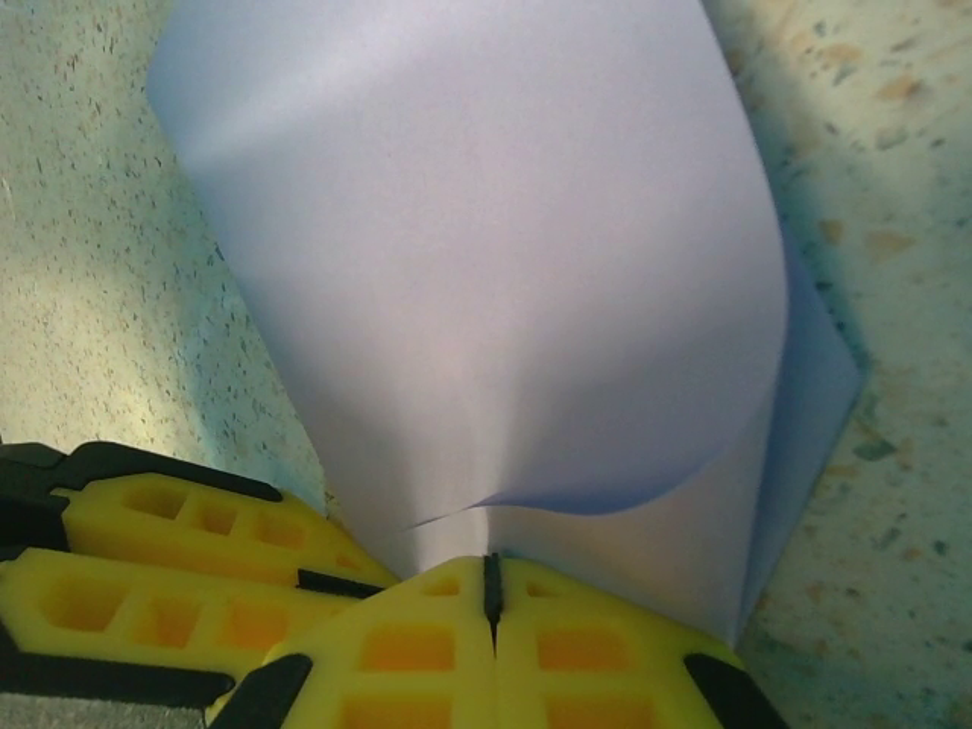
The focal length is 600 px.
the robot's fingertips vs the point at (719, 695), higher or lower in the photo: Higher
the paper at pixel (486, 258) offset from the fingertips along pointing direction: 1.1 cm
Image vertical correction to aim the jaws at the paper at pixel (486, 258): Up
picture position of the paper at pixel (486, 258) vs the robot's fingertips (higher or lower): Higher
